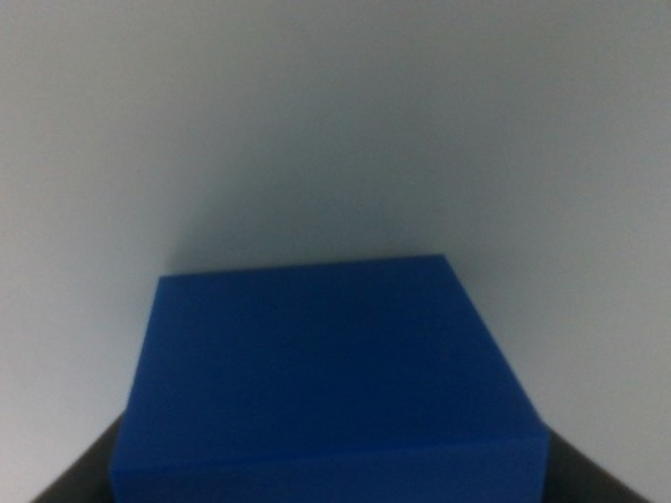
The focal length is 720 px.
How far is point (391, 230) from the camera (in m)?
0.127
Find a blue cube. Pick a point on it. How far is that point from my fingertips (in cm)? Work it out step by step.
Where the fingertips would meet: pixel (328, 470), depth: about 11.9 cm
Blue cube: pixel (331, 443), depth: about 8.1 cm
Ahead = object depth - fingertip depth = 8.1 - 11.9 = -3.8 cm
Right of the fingertips: about -0.1 cm
Down from the fingertips: about -1.3 cm
Straight-line distance = sqrt(ahead^2 + right^2 + down^2) = sqrt((-3.8)^2 + (-0.1)^2 + (-1.3)^2) = 4.0 cm
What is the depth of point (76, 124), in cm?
11.1
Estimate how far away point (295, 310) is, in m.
0.108
